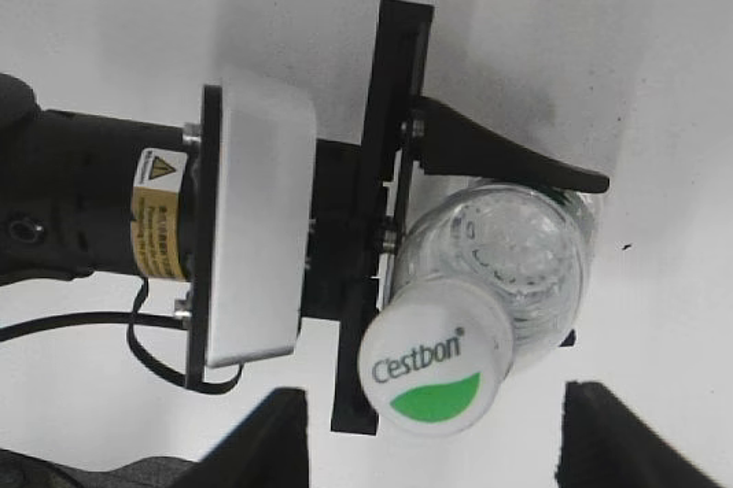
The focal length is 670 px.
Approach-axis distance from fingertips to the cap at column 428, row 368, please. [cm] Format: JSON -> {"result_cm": 2.3}
